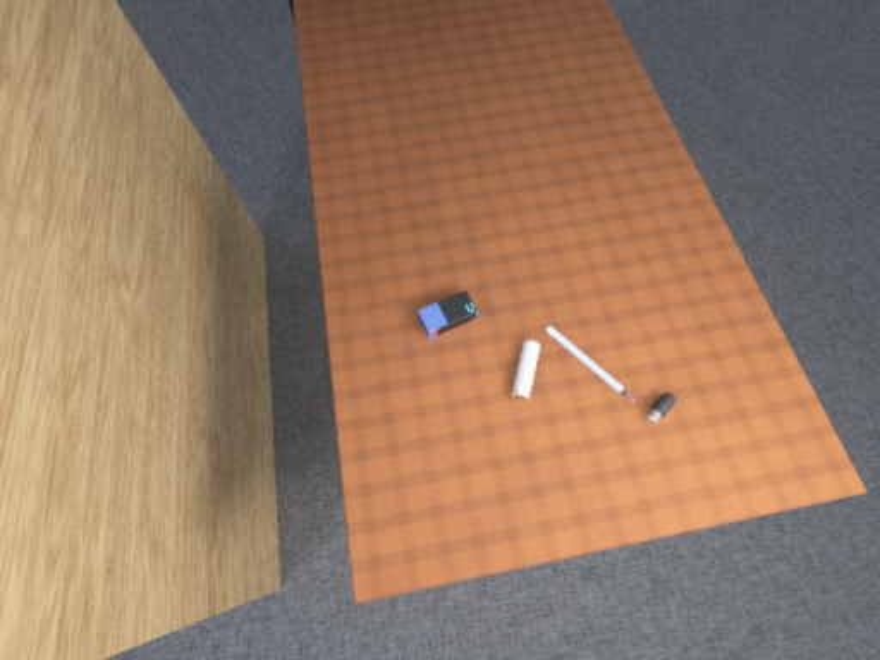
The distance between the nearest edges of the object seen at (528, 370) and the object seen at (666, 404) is 12.6 cm.
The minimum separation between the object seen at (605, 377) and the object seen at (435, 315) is 8.2 cm.
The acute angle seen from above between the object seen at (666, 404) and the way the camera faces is 47°.
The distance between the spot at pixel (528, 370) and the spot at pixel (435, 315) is 12.2 cm.
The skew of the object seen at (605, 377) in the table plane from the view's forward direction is 44°.
